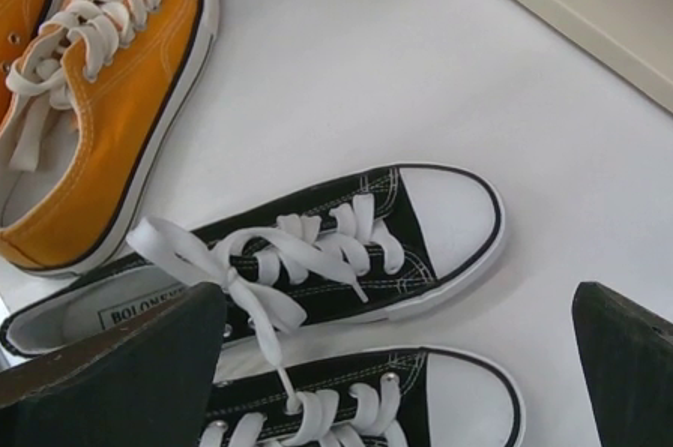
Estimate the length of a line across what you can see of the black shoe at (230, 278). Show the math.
Real size ≈ 24.4 cm
Endpoints: (0, 329), (503, 218)
Size in the image = √((503 - 0)² + (329 - 218)²) = 515 px
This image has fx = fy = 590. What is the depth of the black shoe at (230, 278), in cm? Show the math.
Distance from the camera = focal length × real size / size in the image = 590 × 24.4 / 515 = 28.0 cm
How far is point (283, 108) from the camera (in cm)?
38.1
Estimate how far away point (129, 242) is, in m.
0.22
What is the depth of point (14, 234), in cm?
27.2
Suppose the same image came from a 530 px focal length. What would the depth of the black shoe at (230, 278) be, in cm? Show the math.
Distance from the camera = focal length × real size / size in the image = 530 × 24.4 / 515 = 25.1 cm
